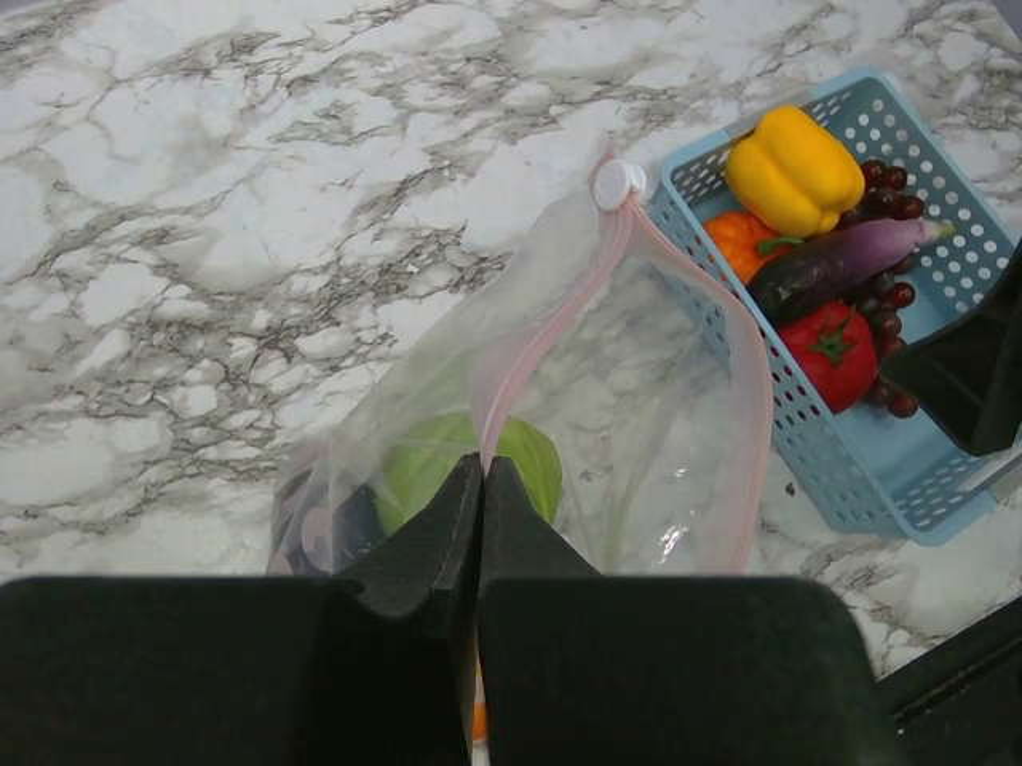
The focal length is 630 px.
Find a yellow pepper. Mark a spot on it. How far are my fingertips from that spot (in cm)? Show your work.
Where the fingertips would meet: pixel (487, 470), depth ≈ 14.9 cm
Yellow pepper: pixel (792, 174), depth ≈ 41.1 cm
Ahead = object depth - fingertip depth = 41.1 - 14.9 = 26.2 cm
Right of the fingertips ≈ 19.0 cm
Down from the fingertips ≈ -16.2 cm
Distance = √(ahead² + right² + down²) = √(26.2² + 19.0² + (-16.2)²) = 36.2 cm
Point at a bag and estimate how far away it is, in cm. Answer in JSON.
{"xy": [577, 367], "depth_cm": 45.9}
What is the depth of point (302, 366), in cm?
43.4
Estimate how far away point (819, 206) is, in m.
0.411
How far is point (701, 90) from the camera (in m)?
0.543
